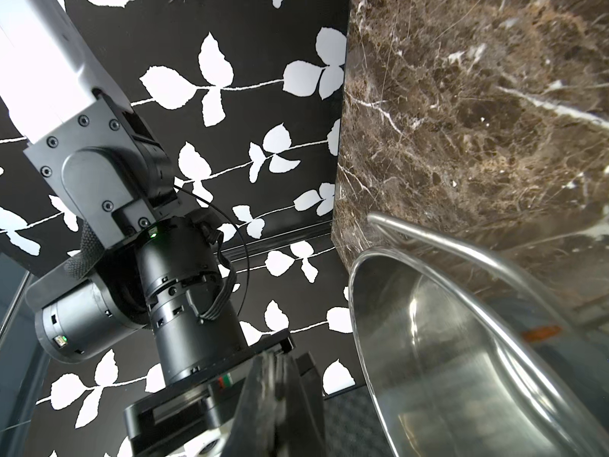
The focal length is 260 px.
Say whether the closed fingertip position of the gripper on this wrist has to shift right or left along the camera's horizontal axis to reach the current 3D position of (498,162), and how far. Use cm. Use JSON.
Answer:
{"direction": "right", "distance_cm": 20.4}

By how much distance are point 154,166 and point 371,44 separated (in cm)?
40.6

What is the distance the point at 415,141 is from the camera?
15.19 inches

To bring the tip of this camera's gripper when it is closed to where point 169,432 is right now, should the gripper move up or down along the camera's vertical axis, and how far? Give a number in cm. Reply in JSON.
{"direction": "down", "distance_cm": 5.1}

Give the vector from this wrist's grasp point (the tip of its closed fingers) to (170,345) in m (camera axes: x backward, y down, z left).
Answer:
(-0.060, 0.022, 0.074)

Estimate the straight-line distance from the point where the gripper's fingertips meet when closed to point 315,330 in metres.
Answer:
0.686

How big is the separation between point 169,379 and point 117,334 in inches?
2.35

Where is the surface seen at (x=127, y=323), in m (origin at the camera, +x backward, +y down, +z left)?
(-0.170, 0.064, 0.127)

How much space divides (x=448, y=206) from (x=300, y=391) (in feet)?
1.140

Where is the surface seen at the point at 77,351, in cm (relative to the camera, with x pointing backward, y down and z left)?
(-16.5, 8.2, 16.2)

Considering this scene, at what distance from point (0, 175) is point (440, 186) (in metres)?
0.883

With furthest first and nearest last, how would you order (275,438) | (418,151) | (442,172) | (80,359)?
1. (418,151)
2. (442,172)
3. (80,359)
4. (275,438)

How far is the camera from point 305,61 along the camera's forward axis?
562 mm

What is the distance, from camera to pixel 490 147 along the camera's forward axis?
0.936 ft

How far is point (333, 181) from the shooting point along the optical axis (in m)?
0.834

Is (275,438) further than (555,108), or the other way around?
(555,108)

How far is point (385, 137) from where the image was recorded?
17.68 inches

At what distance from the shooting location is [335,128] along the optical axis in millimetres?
705

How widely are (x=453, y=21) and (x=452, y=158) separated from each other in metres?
0.135

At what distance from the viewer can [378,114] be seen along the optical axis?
0.449m

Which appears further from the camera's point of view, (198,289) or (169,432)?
(198,289)

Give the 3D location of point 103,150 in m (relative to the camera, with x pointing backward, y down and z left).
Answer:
(-0.133, -0.042, 0.116)

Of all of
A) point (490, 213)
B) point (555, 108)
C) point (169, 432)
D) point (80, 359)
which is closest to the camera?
point (169, 432)

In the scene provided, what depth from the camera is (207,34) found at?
463 millimetres

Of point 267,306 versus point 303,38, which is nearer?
point 303,38

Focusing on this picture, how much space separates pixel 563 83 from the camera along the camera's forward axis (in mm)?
219

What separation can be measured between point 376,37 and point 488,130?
231mm
